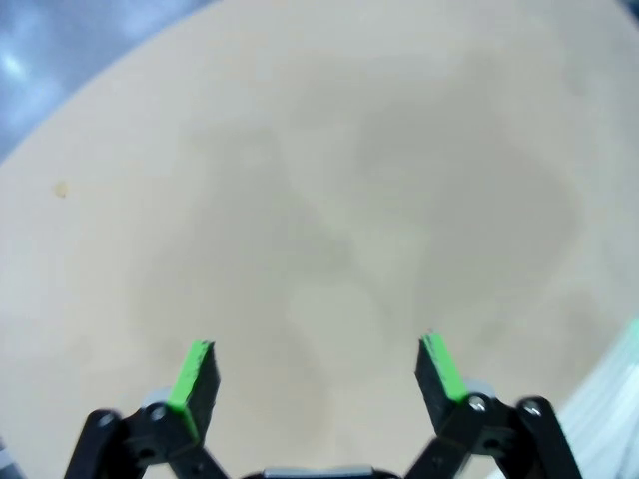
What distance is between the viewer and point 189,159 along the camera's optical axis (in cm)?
31.6

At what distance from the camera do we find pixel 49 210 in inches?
11.87

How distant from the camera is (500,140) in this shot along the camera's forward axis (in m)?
0.34

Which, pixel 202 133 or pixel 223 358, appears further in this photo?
pixel 202 133

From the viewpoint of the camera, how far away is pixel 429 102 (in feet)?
1.10

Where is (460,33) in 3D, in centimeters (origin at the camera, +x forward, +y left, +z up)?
(35.4, -16.8, 25.0)

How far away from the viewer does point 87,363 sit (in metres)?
0.28

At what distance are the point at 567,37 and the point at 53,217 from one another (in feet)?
2.27

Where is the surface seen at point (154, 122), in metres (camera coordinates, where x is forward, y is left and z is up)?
(0.320, 0.162, 0.122)

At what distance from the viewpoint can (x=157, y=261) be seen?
0.30 m

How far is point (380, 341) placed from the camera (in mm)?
304

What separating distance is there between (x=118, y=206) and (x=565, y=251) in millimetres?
457

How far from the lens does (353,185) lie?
12.62 inches

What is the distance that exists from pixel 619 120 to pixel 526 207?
0.25 metres

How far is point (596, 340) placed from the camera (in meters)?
0.32

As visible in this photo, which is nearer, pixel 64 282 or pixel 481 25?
pixel 64 282

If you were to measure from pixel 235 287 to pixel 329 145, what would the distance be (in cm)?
15.4

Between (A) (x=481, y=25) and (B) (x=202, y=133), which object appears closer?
(B) (x=202, y=133)

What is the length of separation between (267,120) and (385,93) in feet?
0.40

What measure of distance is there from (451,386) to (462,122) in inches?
12.13

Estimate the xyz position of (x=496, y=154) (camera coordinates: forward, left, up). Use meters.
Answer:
(0.334, -0.184, 0.094)
